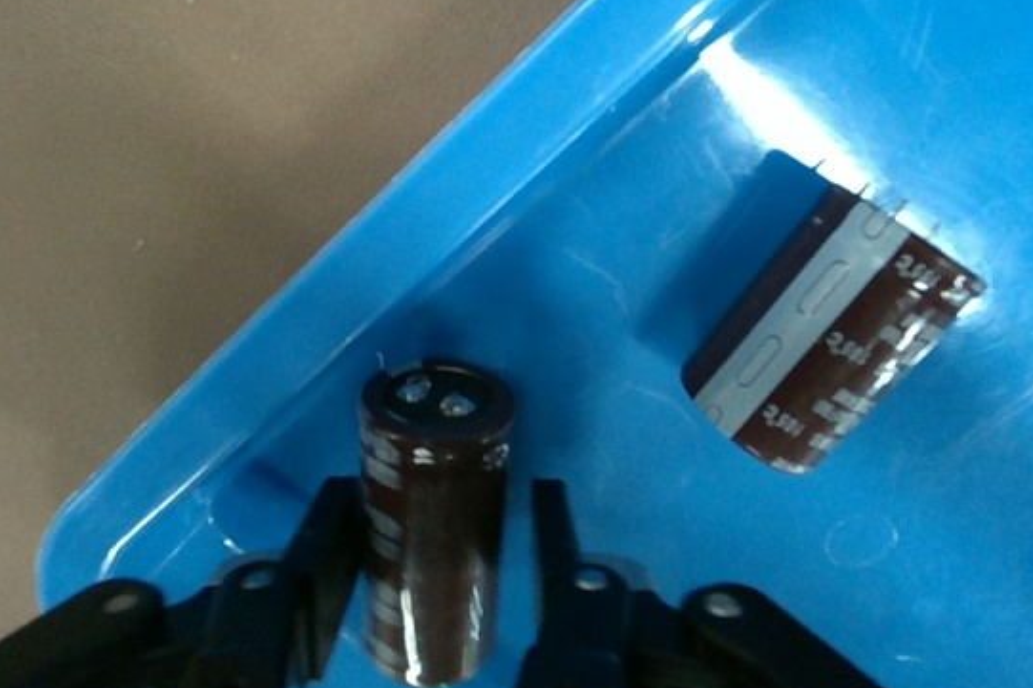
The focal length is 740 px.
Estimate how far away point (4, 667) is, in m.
0.095
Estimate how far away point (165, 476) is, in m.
0.131
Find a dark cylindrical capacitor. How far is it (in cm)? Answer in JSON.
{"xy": [434, 419], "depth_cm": 13.6}
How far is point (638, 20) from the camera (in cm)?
10.2
